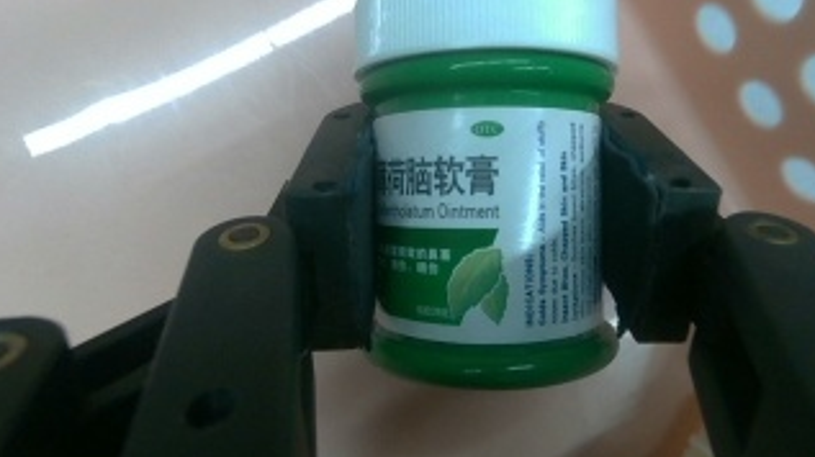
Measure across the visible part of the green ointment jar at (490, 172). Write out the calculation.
Real size ≈ 3.4 cm
Edge pixels: (376, 172), (597, 172)
Apparent size = 597 - 376 = 221 px
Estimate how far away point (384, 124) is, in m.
0.087
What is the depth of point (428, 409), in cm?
11.2
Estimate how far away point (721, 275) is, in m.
0.070
